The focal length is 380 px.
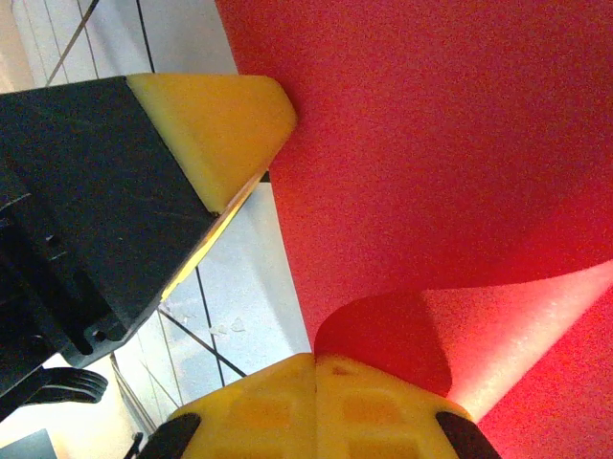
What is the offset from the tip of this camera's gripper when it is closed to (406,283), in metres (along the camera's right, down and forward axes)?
(0.022, -0.022, -0.002)

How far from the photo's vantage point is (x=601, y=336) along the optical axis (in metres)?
0.066

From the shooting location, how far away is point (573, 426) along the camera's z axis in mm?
73

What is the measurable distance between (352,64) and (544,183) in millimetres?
48

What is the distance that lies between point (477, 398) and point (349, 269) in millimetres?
43

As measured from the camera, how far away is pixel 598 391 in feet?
0.225

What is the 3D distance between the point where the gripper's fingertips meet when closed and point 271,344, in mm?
68

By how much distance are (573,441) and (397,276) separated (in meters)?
0.047

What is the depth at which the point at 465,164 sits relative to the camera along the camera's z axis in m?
0.073

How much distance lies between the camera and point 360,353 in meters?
0.107

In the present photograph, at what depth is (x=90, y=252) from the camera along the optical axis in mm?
84

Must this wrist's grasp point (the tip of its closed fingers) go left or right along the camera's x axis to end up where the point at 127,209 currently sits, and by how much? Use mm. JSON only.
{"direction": "left", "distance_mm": 41}

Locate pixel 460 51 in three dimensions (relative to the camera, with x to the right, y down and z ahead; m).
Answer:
(0.028, -0.033, 0.068)

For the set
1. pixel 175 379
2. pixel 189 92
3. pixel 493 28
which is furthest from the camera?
pixel 175 379

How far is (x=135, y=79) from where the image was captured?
7.8 cm

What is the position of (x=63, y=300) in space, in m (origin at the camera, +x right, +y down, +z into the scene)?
(-0.061, 0.017, 0.094)

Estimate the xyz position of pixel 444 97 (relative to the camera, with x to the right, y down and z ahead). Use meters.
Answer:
(0.027, -0.026, 0.072)

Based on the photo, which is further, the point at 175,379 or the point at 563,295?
the point at 175,379

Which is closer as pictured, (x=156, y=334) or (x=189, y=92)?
(x=189, y=92)

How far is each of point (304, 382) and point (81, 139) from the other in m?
0.068

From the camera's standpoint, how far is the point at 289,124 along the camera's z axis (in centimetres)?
10.1

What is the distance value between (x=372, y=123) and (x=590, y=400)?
70mm

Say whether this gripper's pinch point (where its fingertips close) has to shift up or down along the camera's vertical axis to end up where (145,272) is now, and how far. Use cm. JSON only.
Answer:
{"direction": "up", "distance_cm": 2.6}

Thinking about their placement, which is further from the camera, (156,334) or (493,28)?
(156,334)

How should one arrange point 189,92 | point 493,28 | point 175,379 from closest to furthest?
point 493,28
point 189,92
point 175,379

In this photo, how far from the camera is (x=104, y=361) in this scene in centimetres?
62.5
